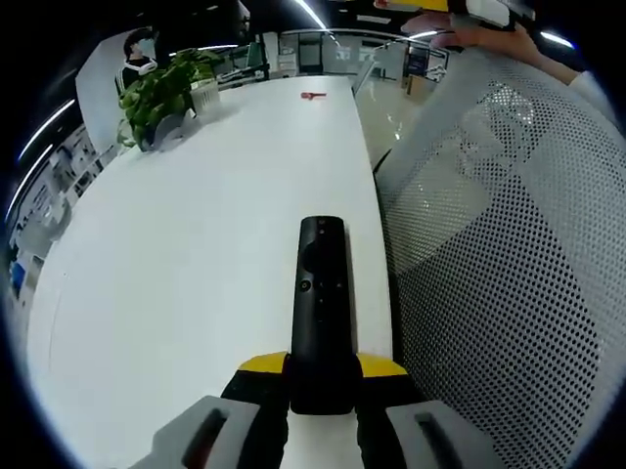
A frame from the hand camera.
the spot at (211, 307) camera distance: 148mm
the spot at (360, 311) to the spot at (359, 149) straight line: 247mm
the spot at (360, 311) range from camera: 144mm
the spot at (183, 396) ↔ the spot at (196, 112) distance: 659mm
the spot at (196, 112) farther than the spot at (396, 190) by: 196mm
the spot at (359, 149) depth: 288mm
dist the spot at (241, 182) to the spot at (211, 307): 170mm
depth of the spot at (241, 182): 247mm
